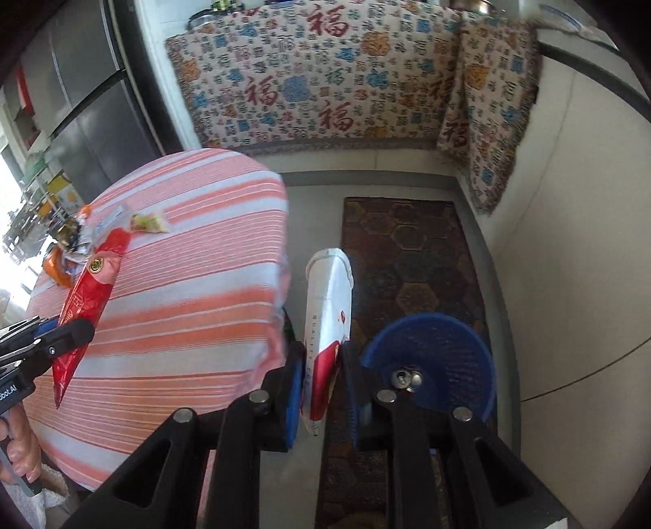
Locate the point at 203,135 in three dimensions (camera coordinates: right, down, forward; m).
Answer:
(-0.457, -0.566, 0.774)

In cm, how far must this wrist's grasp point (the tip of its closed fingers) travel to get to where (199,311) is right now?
16.0

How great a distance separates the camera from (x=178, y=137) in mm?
718

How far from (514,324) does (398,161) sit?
70.1cm

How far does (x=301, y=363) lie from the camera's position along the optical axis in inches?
4.19

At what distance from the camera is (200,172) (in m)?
0.383

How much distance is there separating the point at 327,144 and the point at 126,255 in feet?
2.510

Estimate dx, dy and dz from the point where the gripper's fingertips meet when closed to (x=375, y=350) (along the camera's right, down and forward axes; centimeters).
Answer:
(9.0, 8.1, 27.9)

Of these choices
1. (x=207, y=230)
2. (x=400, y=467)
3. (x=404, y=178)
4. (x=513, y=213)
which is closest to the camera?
(x=400, y=467)

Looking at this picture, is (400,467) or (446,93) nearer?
(400,467)

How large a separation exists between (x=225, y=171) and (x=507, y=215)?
682mm

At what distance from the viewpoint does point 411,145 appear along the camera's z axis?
2.557 feet

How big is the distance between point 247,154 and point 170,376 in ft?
2.959

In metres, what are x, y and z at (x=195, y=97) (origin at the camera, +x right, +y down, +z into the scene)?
(-0.449, -0.656, 0.630)

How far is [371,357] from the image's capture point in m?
0.401

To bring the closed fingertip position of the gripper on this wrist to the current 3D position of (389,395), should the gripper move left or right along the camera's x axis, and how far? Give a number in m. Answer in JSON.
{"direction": "right", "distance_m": 0.022}

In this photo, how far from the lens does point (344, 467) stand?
1.586 ft

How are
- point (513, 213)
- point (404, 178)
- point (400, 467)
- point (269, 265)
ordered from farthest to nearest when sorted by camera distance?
point (404, 178) → point (513, 213) → point (269, 265) → point (400, 467)

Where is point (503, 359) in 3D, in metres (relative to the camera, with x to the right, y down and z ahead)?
(0.515, 0.222, 0.551)

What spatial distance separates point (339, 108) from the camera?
68.7 centimetres

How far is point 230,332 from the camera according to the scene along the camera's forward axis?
21.8 centimetres

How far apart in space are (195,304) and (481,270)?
833 mm

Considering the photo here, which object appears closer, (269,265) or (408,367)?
(269,265)

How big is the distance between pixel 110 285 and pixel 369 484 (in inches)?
25.97

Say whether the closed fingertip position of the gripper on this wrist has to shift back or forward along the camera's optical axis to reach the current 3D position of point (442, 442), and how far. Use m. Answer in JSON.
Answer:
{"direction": "back", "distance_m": 0.066}

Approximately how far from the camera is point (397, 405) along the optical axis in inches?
2.88

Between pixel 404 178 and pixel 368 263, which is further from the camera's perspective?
pixel 404 178
